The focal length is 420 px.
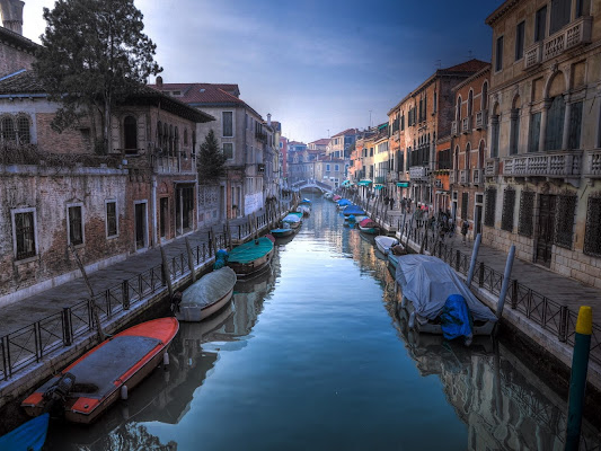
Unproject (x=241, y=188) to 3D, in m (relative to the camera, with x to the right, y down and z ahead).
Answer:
(-5.17, -3.21, 37.01)

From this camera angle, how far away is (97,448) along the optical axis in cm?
725

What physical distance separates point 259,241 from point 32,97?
12883 millimetres

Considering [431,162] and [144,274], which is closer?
[144,274]

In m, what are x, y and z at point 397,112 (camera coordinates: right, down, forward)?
(10.07, -11.81, 44.53)

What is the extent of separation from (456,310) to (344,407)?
4.85m

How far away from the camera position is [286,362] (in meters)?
11.0

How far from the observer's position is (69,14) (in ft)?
52.6

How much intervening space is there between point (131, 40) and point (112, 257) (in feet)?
29.7

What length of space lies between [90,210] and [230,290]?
5.74m

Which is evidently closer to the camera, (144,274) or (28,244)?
(28,244)

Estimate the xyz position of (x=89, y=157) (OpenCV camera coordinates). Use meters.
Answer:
(-7.58, -2.45, 14.98)

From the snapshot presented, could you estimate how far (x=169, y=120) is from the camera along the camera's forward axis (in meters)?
22.1

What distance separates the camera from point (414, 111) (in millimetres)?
37519

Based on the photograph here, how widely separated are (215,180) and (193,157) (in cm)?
539

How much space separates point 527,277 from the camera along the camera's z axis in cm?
1427

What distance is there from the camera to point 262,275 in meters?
20.7

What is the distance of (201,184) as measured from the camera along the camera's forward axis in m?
27.9

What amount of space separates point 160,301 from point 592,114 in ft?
47.9

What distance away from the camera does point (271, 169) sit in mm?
55156

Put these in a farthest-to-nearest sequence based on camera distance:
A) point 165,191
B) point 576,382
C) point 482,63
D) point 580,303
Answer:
point 482,63 > point 165,191 > point 580,303 > point 576,382

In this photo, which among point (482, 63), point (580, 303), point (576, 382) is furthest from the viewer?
point (482, 63)
